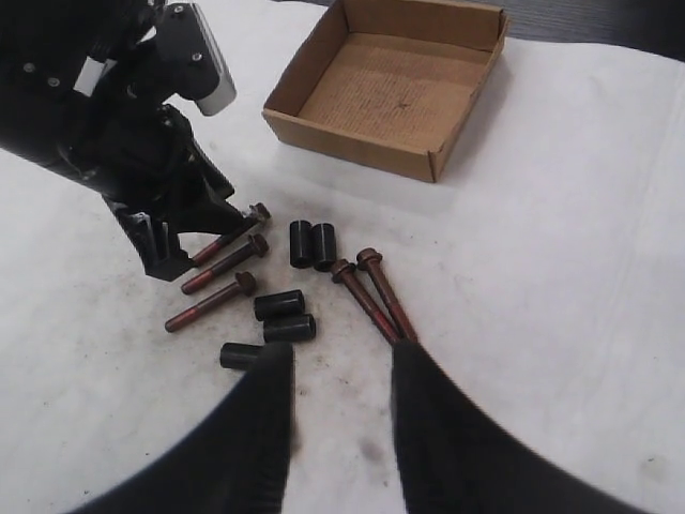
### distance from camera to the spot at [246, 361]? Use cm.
I'd say 35.9cm.

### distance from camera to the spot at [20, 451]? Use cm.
I'd say 38.0cm.

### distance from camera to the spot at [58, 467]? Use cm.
I'd say 36.8cm.

